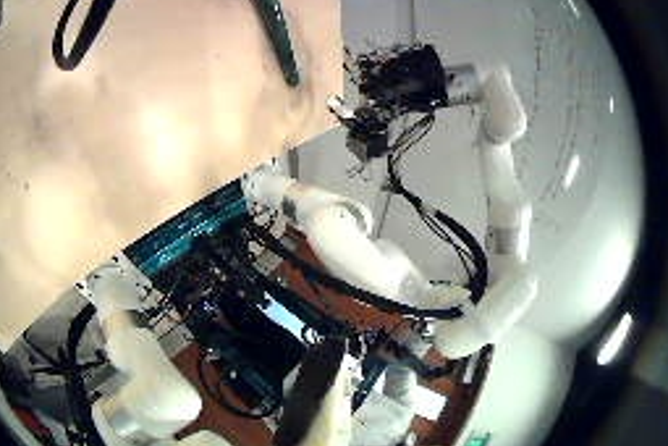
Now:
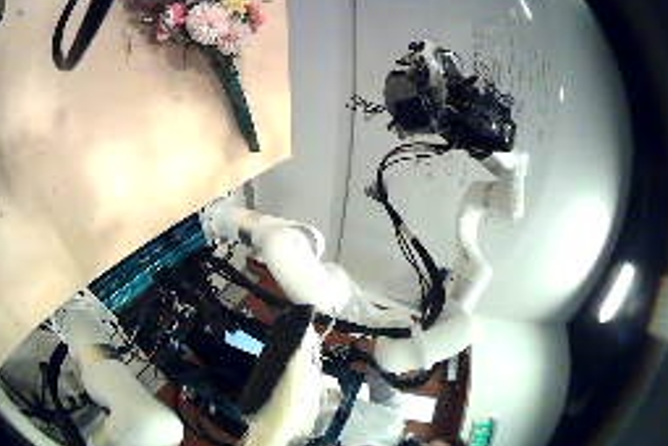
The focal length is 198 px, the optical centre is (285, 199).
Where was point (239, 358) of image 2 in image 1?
[268, 325]
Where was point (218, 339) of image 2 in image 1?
[250, 304]
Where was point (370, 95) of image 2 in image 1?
hidden
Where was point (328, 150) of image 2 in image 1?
hidden
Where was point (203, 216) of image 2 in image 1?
[244, 182]
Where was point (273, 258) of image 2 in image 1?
[317, 235]
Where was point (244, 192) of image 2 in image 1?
[289, 159]
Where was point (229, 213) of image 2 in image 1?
[272, 182]
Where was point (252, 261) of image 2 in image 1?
[292, 229]
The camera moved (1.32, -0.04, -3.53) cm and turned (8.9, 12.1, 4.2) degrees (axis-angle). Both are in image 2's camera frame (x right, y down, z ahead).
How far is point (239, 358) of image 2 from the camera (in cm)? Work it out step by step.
Match in image 1: (268, 325)
Lens distortion: too large to triangulate
Depth by eye ≈ 70.8 cm
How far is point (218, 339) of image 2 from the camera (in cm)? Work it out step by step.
Match in image 1: (250, 304)
Lens distortion: too large to triangulate
Depth by eye ≈ 74.4 cm
